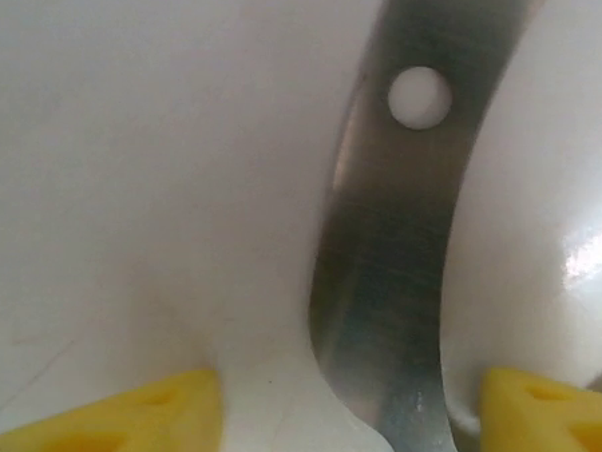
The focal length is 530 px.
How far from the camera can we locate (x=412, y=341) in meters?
0.091

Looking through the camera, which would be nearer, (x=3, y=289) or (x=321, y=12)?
(x=321, y=12)

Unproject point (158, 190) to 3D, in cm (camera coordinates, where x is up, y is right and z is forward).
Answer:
(0.6, -2.2, 8.4)

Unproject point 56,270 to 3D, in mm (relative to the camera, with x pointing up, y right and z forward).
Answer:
(-7, -40, 91)

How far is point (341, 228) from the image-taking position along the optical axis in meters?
0.084

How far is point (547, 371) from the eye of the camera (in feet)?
0.298

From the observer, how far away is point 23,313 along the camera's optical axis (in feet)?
0.309

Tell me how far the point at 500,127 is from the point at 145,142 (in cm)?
5.4

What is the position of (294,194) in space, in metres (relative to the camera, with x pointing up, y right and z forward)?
(0.005, -0.001, 0.083)

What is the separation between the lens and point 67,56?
0.078 meters

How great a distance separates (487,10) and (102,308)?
0.254ft

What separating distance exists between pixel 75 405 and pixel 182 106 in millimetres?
60

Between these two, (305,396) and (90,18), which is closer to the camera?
(90,18)

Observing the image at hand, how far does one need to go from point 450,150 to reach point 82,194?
5.8cm

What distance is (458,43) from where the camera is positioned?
0.072m

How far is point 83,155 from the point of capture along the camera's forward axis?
8.3 cm

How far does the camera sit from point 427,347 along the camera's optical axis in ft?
0.297

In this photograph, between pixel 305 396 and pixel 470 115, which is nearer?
pixel 470 115

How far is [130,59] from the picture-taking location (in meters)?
0.077

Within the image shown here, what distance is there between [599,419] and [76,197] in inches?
3.29

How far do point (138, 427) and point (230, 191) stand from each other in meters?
0.036
